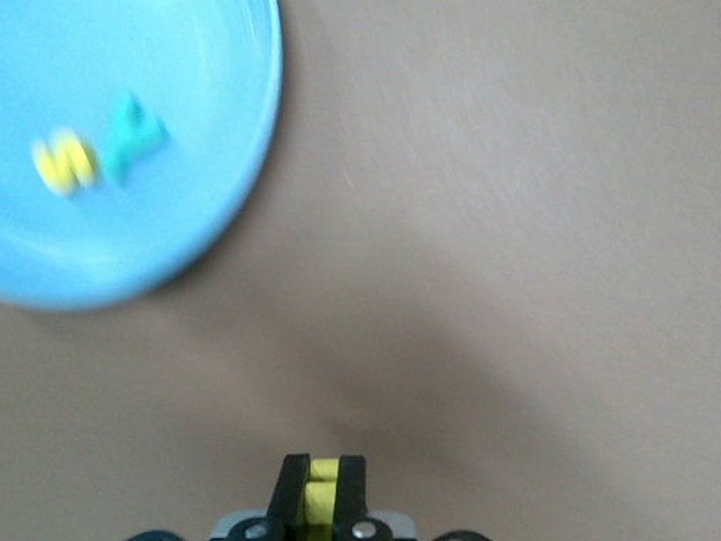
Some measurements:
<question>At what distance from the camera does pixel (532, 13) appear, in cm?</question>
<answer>Approximately 21.9cm</answer>
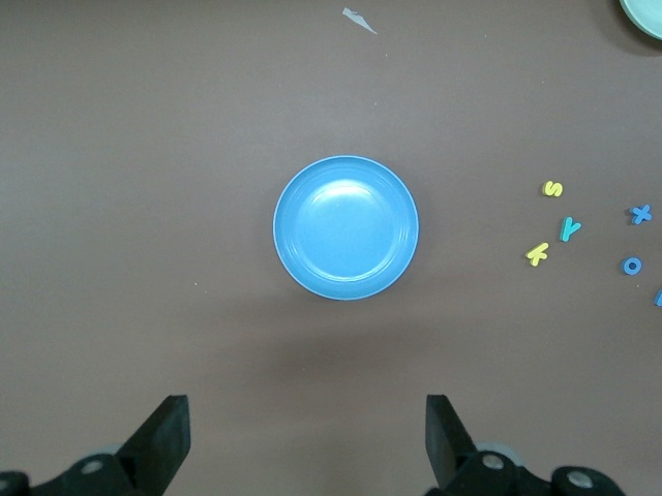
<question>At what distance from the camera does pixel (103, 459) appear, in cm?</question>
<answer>Approximately 10.7cm</answer>
